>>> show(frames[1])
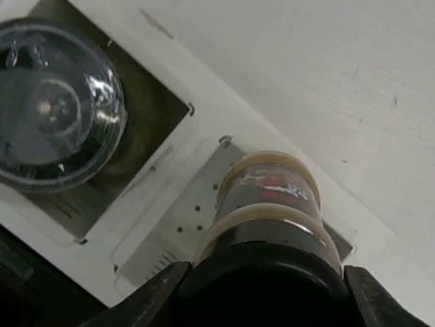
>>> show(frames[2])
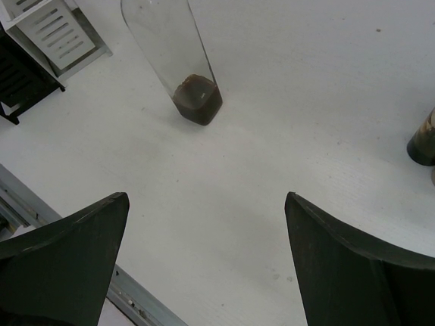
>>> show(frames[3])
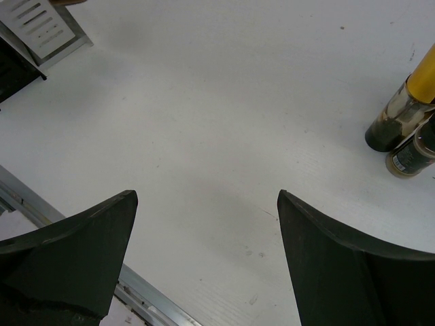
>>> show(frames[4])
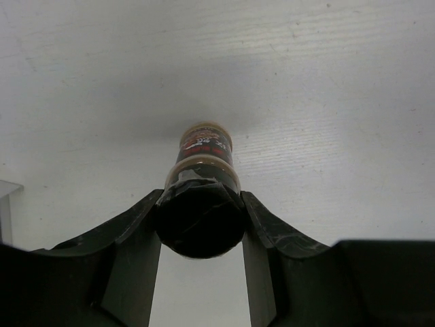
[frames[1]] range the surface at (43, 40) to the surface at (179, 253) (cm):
9.8
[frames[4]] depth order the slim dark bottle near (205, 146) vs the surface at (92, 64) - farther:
surface at (92, 64)
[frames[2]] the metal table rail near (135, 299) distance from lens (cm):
35.9
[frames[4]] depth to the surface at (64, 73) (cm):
23.7
